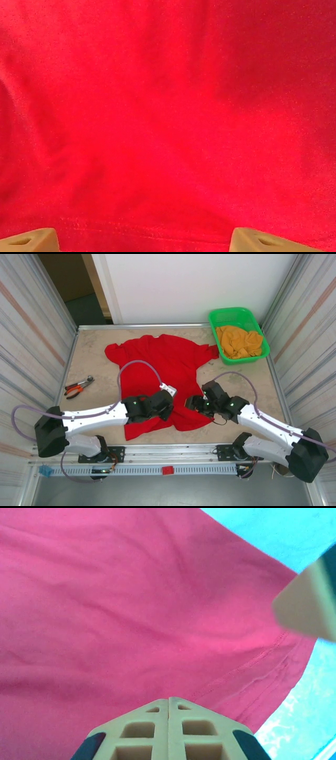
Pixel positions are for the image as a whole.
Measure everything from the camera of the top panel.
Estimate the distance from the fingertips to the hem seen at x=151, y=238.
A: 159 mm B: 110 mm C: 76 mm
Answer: B
